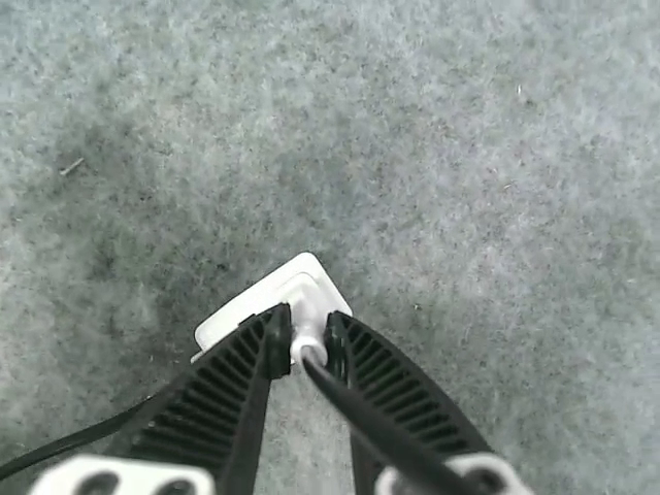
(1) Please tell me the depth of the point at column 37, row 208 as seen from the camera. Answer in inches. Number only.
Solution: 7.6
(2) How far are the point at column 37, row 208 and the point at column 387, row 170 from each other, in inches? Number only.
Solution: 5.7
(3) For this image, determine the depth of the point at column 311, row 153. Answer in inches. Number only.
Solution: 7.8
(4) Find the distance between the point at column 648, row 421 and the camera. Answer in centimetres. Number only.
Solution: 19.4
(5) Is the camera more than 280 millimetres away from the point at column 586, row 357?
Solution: Nope.
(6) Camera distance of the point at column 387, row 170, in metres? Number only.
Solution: 0.196
